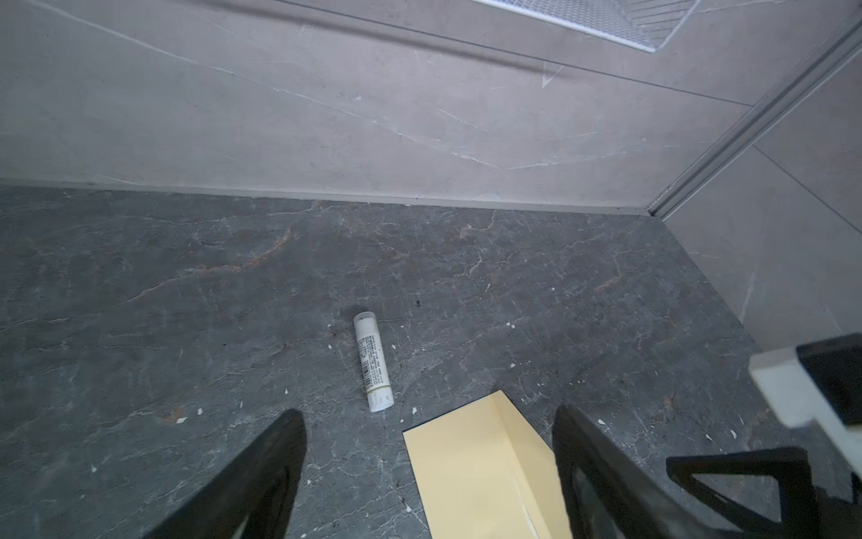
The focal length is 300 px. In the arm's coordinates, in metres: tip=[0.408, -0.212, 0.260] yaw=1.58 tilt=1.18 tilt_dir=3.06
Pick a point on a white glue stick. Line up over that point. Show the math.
White glue stick: at (373, 362)
Spot straight below the gripper: (366, 496)
Error right in the picture ≈ -0.008 m (as if seen from straight overhead; perspective puts the point's pixel right of the landing spot)
Error up in the picture ≈ 0.105 m
Picture right, in the arm's axes = (cos(yaw), sin(yaw)) = (cos(1.58), sin(1.58)) = (-0.009, 1.000)
Picture up, in the arm's axes = (-sin(yaw), cos(yaw)) = (-1.000, -0.009)
Move = error right × picture right + error up × picture up = -0.008 × (-0.009, 1.000) + 0.105 × (-1.000, -0.009) = (-0.105, -0.009) m
New position = tip + move = (0.408, -0.212) + (-0.105, -0.009) = (0.303, -0.221) m
Distance to move = √((-0.105)² + (-0.009)²) = 0.105 m
Lined up before the move (within 0.02 m)? 0.105 ≥ 0.02, so no
